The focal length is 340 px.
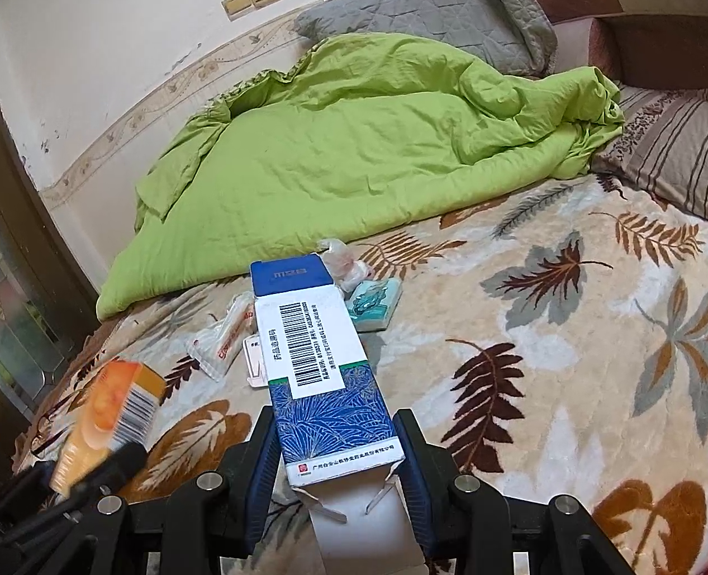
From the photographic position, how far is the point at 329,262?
1.301ft

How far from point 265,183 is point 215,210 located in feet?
0.385

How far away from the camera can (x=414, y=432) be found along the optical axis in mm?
99

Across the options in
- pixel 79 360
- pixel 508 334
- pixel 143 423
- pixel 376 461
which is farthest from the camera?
pixel 79 360

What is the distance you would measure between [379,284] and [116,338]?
63.2 cm

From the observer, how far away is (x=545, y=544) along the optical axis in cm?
5.4

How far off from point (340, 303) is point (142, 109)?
1166 mm

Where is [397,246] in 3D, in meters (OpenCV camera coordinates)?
(0.066, -0.064, 0.521)

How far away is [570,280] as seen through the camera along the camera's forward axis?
30.5cm

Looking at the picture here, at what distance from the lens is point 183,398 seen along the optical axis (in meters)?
0.369

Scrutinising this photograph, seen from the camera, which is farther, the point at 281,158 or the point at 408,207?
the point at 281,158

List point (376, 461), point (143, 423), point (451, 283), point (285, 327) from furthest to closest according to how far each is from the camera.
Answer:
point (451, 283), point (143, 423), point (285, 327), point (376, 461)

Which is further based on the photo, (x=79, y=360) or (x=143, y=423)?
(x=79, y=360)

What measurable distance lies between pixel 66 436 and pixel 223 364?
350mm

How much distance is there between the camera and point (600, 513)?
12.4 cm

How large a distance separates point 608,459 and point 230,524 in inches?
8.27

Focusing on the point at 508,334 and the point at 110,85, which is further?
the point at 110,85

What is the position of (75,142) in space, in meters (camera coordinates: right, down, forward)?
(-1.016, -0.589, 0.882)

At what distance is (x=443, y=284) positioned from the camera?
38.7 cm

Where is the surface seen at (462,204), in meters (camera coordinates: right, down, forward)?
(0.182, -0.142, 0.546)

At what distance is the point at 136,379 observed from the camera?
165mm

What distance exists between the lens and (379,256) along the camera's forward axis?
20.20 inches

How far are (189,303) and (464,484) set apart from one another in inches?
26.42
